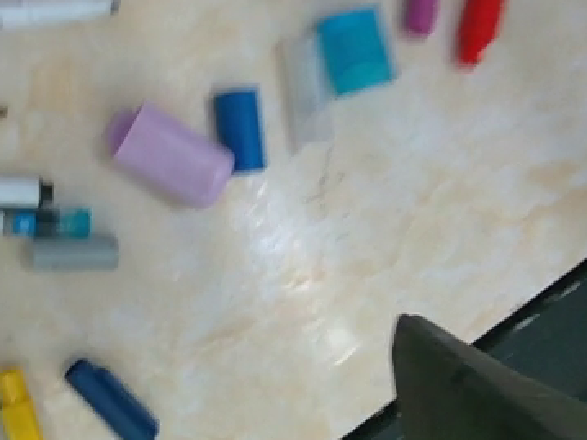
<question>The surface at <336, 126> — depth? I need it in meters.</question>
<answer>Around 0.288 m.</answer>
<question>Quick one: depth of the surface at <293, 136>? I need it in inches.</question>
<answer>Around 11.0 in.</answer>
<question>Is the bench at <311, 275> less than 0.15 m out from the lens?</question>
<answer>No.</answer>
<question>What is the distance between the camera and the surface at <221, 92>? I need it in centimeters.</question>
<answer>Around 26.0 cm.</answer>
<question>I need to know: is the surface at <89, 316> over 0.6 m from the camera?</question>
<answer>No.</answer>
